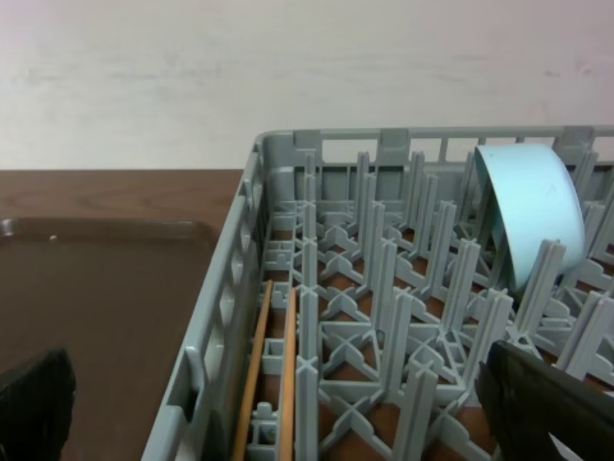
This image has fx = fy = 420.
the grey rack located at (x=247, y=256) lateral side: Left
the white bowl located at (x=527, y=204) side-to-side offset: 174mm right
gap fingertips the brown serving tray located at (x=32, y=295): 366mm
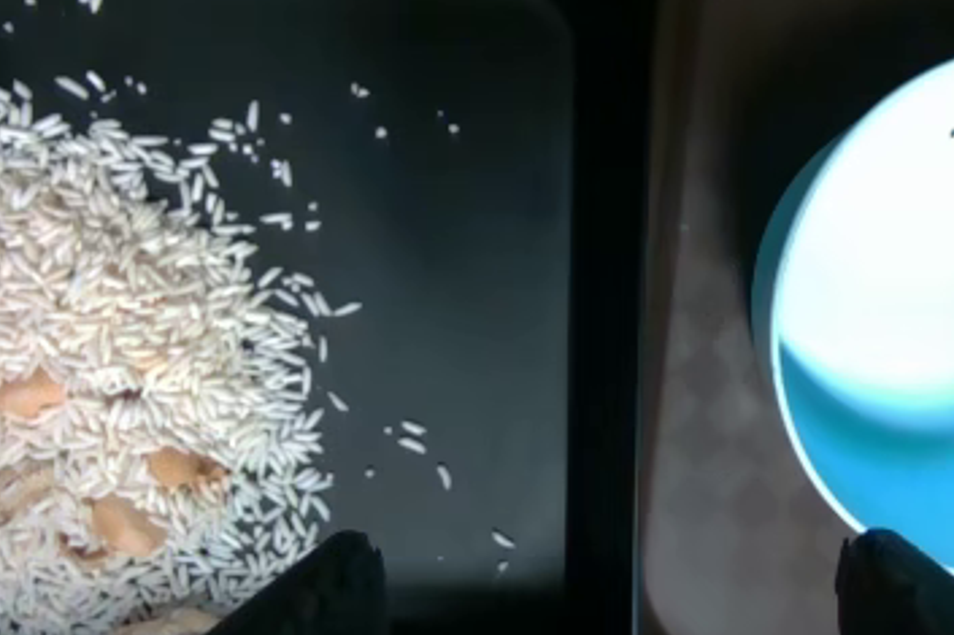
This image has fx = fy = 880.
the rice located at (x=33, y=374) lateral side: Left
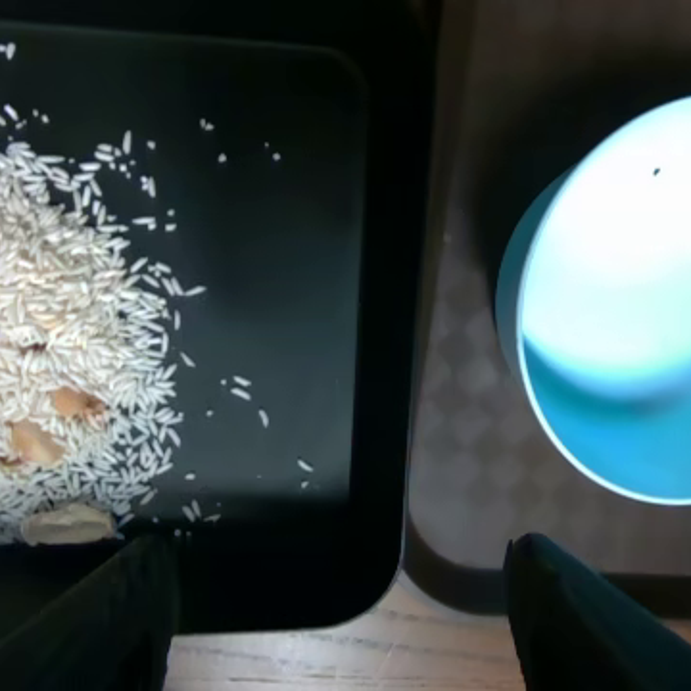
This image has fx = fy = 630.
the black tray located at (x=292, y=192) lateral side: Left
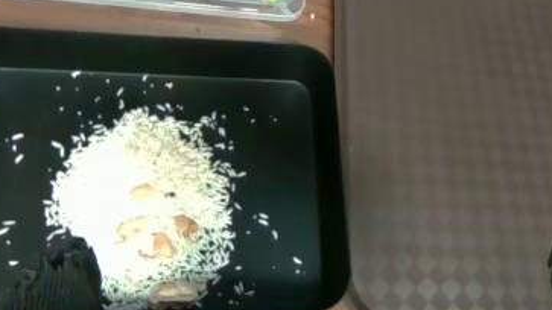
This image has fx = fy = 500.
the brown serving tray located at (x=485, y=101) lateral side: Right
